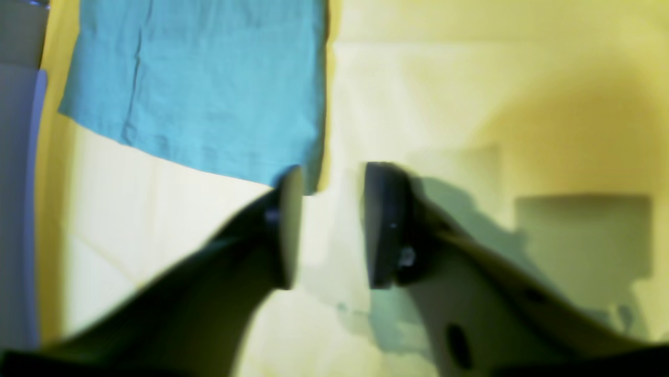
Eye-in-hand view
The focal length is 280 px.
Relative to pixel (480, 217), how far back does pixel (235, 152) sit? -> ~8.1 cm
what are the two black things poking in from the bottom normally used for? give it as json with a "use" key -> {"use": "gripping and picking things up"}
Which sits further from the lens, pixel (249, 363) or pixel (345, 307)? -> pixel (249, 363)
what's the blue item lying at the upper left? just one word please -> cloth
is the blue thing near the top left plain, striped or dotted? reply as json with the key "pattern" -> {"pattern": "plain"}
